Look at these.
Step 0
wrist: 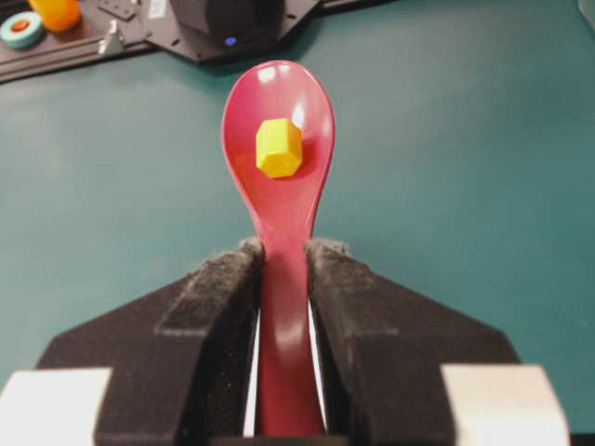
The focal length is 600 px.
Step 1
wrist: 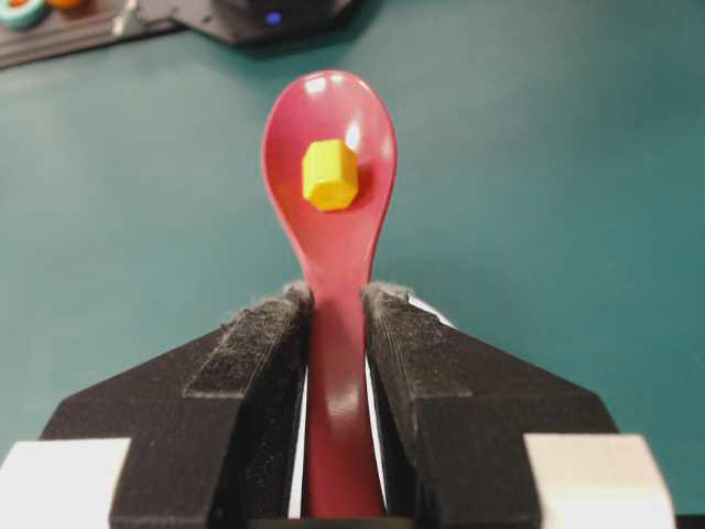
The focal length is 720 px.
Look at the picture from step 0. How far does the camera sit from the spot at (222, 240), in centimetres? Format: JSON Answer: {"value_cm": 51.4}
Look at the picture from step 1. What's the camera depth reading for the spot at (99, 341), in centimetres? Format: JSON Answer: {"value_cm": 49.3}
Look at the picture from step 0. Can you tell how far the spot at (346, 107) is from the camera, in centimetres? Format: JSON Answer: {"value_cm": 58.1}
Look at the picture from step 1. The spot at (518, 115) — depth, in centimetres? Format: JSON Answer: {"value_cm": 54.9}
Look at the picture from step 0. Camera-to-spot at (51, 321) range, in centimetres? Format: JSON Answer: {"value_cm": 49.0}
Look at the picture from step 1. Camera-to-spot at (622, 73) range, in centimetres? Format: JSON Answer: {"value_cm": 55.7}
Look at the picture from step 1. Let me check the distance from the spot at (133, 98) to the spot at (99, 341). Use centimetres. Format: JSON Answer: {"value_cm": 23.5}
